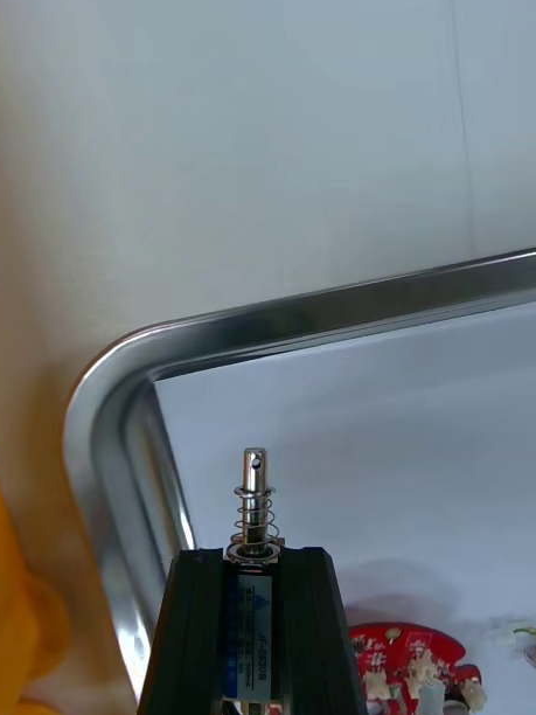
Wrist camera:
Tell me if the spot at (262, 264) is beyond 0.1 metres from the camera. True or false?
True.
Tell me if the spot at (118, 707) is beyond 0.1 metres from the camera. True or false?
True.
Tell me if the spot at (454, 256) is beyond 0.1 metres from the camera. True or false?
True.
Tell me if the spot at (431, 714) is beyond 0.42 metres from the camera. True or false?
False.
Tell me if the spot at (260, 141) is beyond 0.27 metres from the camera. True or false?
False.
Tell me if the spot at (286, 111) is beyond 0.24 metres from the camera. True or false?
False.
